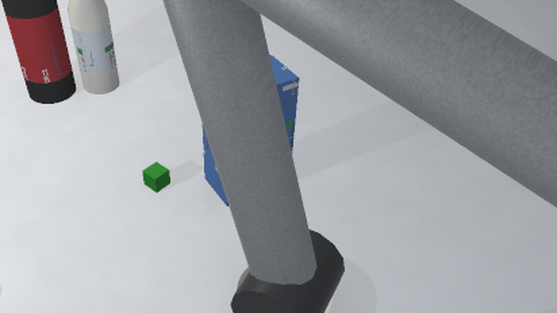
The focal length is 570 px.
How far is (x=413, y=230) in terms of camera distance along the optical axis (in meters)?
0.735

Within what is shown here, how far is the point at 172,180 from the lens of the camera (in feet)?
2.559

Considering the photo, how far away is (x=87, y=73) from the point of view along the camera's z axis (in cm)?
90.0

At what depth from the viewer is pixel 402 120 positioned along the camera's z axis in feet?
2.990

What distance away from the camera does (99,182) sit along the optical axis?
0.768 m

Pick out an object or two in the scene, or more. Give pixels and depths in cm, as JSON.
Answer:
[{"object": "cube", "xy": [156, 177], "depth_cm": 74.5}, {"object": "bottle", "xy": [31, 12], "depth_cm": 79.6}]

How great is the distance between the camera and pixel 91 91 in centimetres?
92.2
